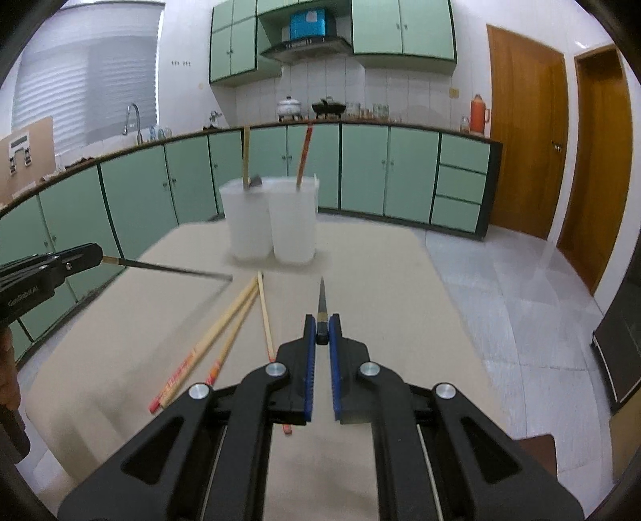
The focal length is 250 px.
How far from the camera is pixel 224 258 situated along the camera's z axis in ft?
1.308

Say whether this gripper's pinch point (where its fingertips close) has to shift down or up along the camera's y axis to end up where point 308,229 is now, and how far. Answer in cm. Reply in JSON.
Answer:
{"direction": "up", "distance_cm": 8.7}

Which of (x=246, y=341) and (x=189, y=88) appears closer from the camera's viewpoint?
(x=246, y=341)

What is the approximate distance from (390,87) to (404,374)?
7.433 feet

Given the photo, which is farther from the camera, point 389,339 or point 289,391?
point 389,339

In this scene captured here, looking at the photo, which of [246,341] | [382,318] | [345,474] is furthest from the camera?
[382,318]

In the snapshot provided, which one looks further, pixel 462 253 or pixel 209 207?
pixel 209 207

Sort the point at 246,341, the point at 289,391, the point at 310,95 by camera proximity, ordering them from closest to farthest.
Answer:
1. the point at 289,391
2. the point at 246,341
3. the point at 310,95

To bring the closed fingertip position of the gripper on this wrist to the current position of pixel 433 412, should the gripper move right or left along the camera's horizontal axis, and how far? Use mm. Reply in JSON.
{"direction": "right", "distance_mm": 31}

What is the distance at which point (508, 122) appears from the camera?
4.533ft

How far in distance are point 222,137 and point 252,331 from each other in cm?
197.1

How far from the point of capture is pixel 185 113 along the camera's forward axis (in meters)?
1.749

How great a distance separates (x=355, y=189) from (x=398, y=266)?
5.051 feet

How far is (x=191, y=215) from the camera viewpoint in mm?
1610

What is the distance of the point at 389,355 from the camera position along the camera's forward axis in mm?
231

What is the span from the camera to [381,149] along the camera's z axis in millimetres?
1569

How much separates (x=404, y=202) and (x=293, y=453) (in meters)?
1.772

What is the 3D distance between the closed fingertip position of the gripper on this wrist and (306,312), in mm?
163

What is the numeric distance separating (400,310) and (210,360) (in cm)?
22.4

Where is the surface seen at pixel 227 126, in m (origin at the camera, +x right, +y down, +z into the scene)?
(-1.041, -1.511, 2.284)

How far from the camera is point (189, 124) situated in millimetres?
1833

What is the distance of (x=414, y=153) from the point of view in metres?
1.487

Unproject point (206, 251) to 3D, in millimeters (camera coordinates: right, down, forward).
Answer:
(-215, -22, 423)

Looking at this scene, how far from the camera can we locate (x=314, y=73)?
1.855 meters

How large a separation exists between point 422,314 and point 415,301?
0.082 ft

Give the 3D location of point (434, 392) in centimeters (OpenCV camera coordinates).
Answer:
(3.4, 3.9, 6.1)

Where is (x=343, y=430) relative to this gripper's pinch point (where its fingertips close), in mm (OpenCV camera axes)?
(17, 98, 35)
